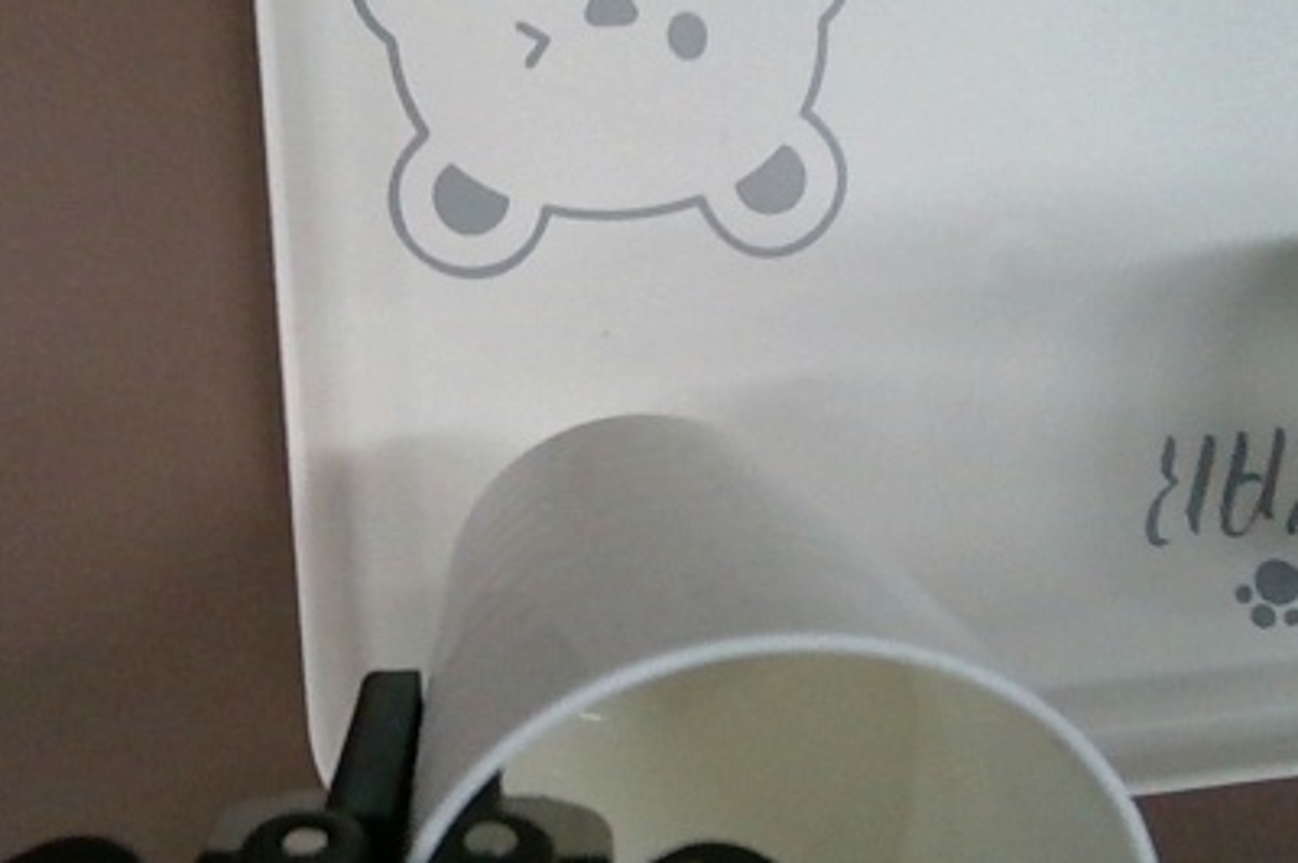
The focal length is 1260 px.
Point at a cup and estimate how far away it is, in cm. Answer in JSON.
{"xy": [673, 656], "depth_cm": 12.2}
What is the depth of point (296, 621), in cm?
25.0
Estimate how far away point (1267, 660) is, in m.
0.27
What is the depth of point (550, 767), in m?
0.23
